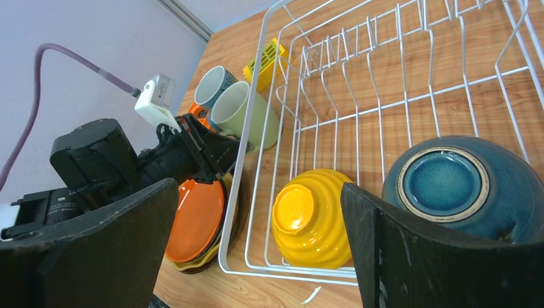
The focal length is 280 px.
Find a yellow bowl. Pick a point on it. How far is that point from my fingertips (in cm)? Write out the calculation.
Where the fingertips would meet: at (258, 186), depth ≈ 14.9 cm
Yellow bowl: at (308, 228), depth ≈ 28.6 cm
Ahead = object depth - fingertip depth = 28.6 - 14.9 = 13.7 cm
Right of the fingertips ≈ 4.7 cm
Down from the fingertips ≈ 6.0 cm
Distance = √(ahead² + right² + down²) = √(13.7² + 4.7² + 6.0²) = 15.7 cm
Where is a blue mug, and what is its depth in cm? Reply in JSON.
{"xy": [218, 79], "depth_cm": 50.1}
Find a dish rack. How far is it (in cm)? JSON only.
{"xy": [418, 65], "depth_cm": 36.6}
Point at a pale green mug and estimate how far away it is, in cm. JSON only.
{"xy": [231, 125], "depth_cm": 41.6}
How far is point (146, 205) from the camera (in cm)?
11.1
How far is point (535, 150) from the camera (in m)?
0.252
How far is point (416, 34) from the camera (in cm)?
39.1
